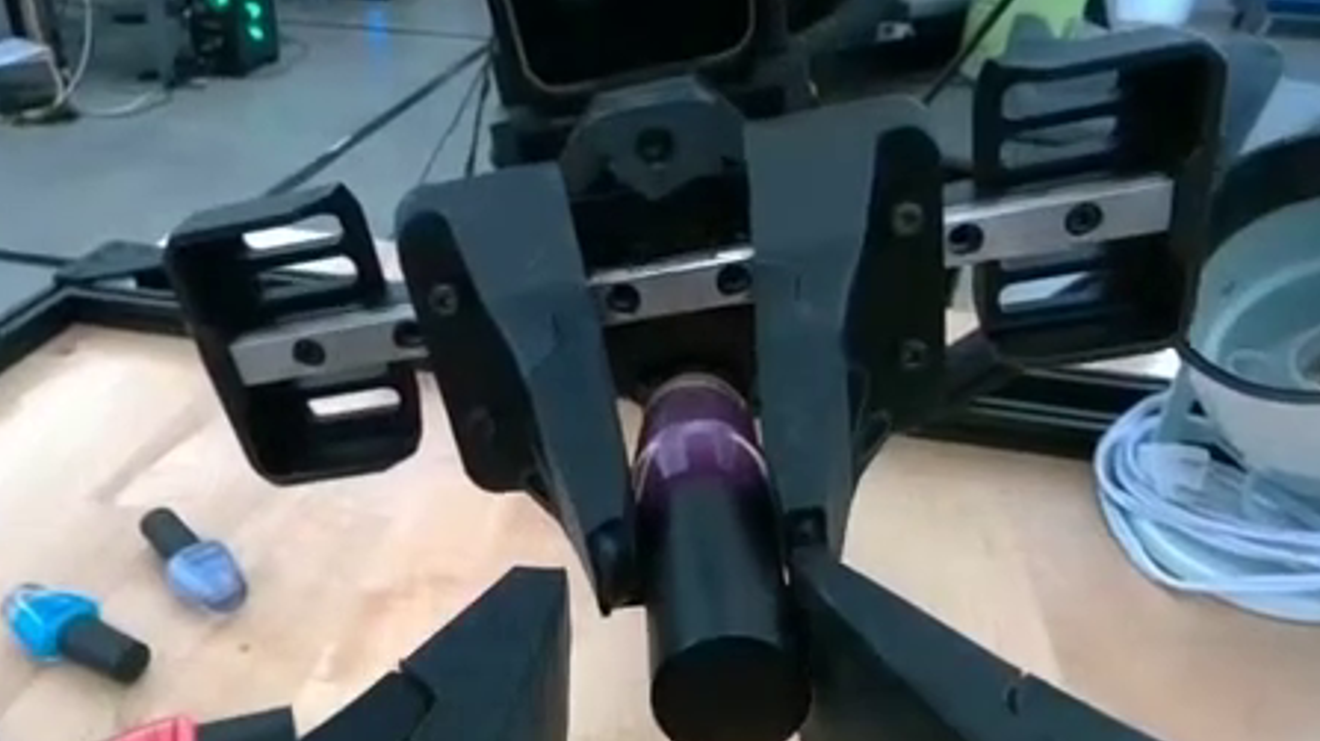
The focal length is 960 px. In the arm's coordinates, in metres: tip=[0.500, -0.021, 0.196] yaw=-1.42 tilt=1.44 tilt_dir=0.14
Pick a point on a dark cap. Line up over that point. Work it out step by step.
Dark cap: pixel (716, 630)
Going straight down, the gripper lands at: (671, 584)
Gap right in the image ~ 0.001 m
Gap up in the image ~ -0.018 m
Image right, in the arm's axes = (cos(yaw), sin(yaw)) = (cos(-1.42), sin(-1.42)) = (0.150, -0.989)
Image up, in the arm's axes = (-sin(yaw), cos(yaw)) = (0.989, 0.150)
Move = gap right * image right + gap up * image up = 0.001 * (0.150, -0.989) + (-0.018) * (0.989, 0.150) = (-0.018, -0.004) m
Goal = tip + move = (0.500, -0.021) + (-0.018, -0.004) = (0.482, -0.025) m
Distance to move = sqrt((-0.018)**2 + (-0.004)**2) = 0.018 m
Lined up to begin with (within 0.02 m)? 0.018 < 0.02, so yes
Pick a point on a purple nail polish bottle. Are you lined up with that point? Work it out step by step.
Purple nail polish bottle: pixel (686, 444)
Going straight down, the gripper lands at: (671, 584)
Gap right in the image ~ 0.003 m
Gap up in the image ~ 0.019 m
Image right, in the arm's axes = (cos(yaw), sin(yaw)) = (cos(-1.42), sin(-1.42)) = (0.150, -0.989)
Image up, in the arm's axes = (-sin(yaw), cos(yaw)) = (0.989, 0.150)
Move = gap right * image right + gap up * image up = 0.003 * (0.150, -0.989) + 0.019 * (0.989, 0.150) = (0.019, 0.000) m
Goal = tip + move = (0.500, -0.021) + (0.019, 0.000) = (0.519, -0.021) m
Distance to move = sqrt(0.019**2 + 0.000**2) = 0.019 m
Lined up (within 0.02 m)? 0.019 < 0.02, so yes
